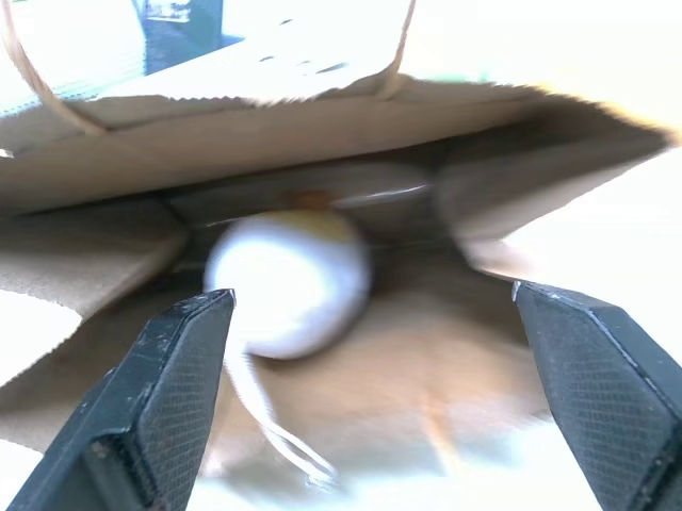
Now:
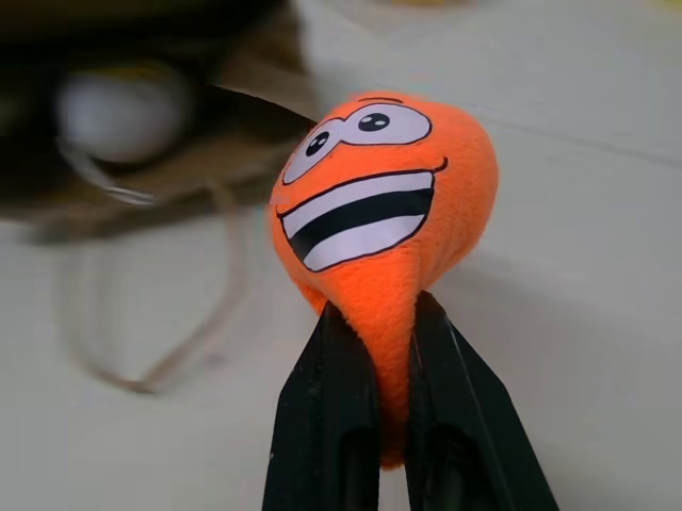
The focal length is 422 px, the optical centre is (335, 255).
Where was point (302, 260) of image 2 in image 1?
moved
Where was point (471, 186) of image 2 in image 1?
out of view
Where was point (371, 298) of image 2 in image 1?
moved
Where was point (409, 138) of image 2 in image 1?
out of view
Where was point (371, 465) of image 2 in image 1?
on the gripper
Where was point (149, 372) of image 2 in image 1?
out of view
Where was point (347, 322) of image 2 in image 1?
on the gripper
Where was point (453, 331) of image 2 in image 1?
on the gripper
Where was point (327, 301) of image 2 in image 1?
on the gripper
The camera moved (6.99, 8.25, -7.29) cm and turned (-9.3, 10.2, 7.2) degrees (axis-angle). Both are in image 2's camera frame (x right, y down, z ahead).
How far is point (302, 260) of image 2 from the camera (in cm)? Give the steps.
In image 1: it moved, so can't triangulate
Estimated depth ≈ 9.5 cm
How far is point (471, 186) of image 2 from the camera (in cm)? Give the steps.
In image 1: out of view, so can't triangulate
Estimated depth ≈ 10.0 cm
